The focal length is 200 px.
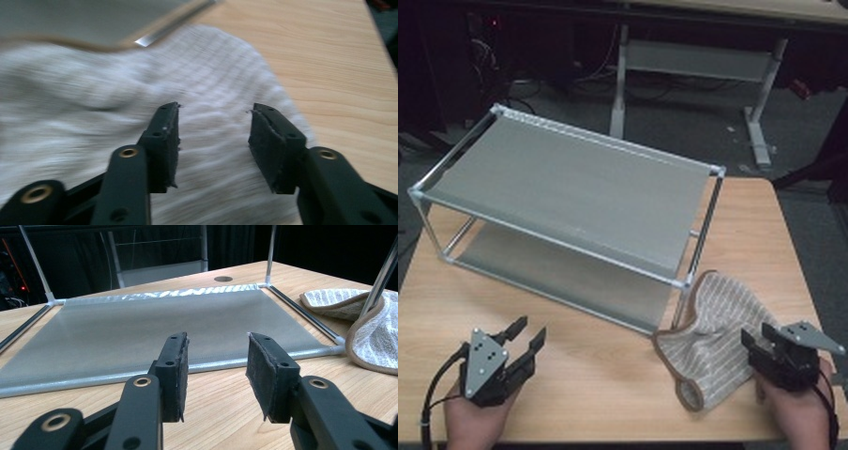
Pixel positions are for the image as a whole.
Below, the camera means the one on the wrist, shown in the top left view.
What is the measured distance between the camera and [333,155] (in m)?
0.070

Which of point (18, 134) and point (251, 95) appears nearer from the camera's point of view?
point (18, 134)

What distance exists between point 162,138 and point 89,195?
0.030m

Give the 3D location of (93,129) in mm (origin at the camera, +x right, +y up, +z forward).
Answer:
(-67, -11, 129)

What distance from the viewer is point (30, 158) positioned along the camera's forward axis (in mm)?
113

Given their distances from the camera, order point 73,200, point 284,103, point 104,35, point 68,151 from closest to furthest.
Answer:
1. point 73,200
2. point 68,151
3. point 284,103
4. point 104,35

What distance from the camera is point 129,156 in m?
0.069

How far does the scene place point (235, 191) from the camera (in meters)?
0.102

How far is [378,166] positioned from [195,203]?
14.0 centimetres

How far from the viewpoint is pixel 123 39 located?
8.98 inches

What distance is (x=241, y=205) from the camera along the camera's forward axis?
0.099m

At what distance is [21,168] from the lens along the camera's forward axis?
10.7 cm

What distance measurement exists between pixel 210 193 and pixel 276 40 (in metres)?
0.198

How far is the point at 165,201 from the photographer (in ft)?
0.328

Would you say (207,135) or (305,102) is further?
(305,102)

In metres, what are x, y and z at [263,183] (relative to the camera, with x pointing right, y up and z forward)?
(0.035, -0.038, 0.109)

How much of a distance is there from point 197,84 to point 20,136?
127 millimetres

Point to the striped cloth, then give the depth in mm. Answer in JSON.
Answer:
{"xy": [94, 122], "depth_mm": 134}
